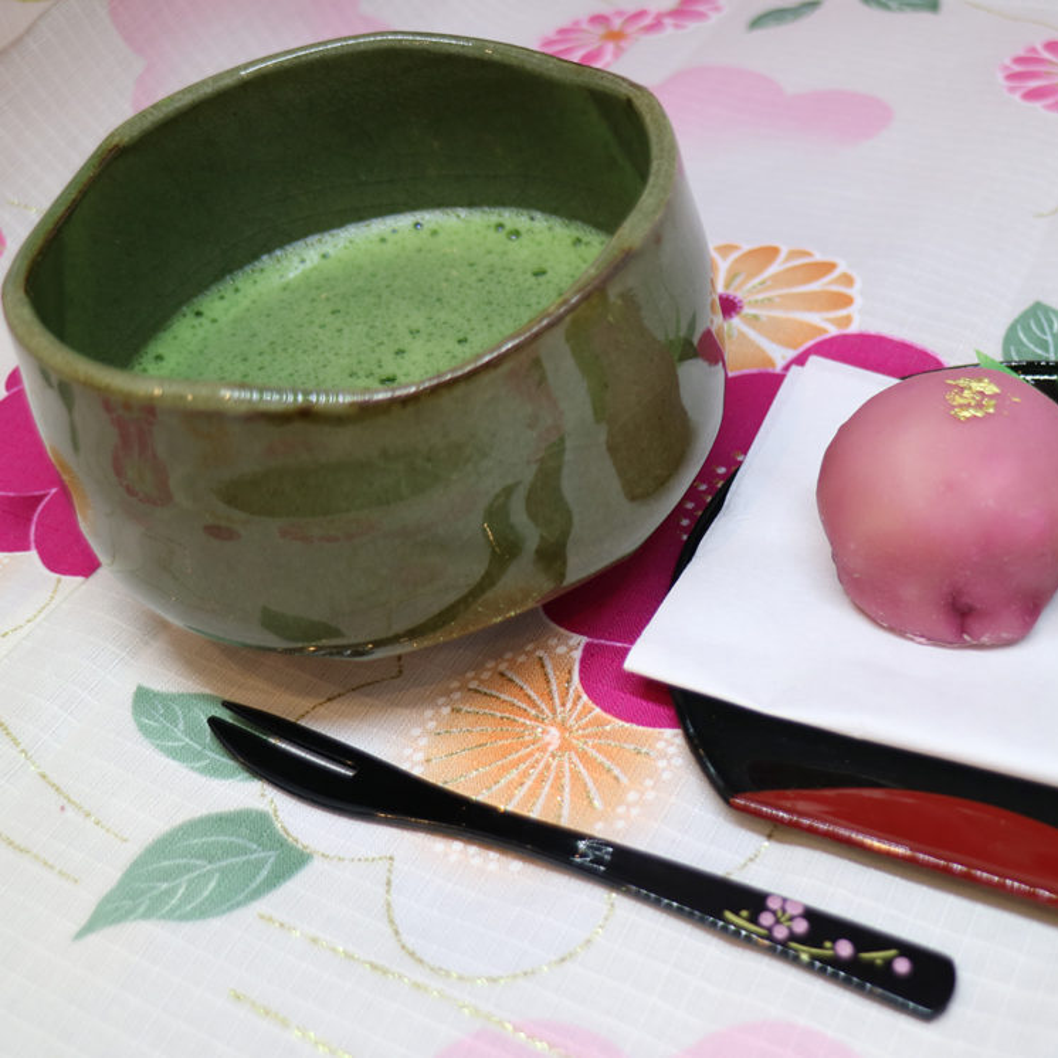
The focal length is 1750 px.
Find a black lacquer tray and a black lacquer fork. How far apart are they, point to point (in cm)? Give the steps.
Black lacquer tray: pixel (1037, 816), depth ≈ 27.7 cm
Black lacquer fork: pixel (592, 858), depth ≈ 28.8 cm
Gap across the image ≈ 7.2 cm
Depth gap = 28.8 - 27.7 = 1.1 cm
Total distance = √(gap across the image² + depth gap²) = √(7.2² + 1.1²) = 7.3 cm
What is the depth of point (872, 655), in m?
0.303
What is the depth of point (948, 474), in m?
0.293
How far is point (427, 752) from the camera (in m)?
0.316
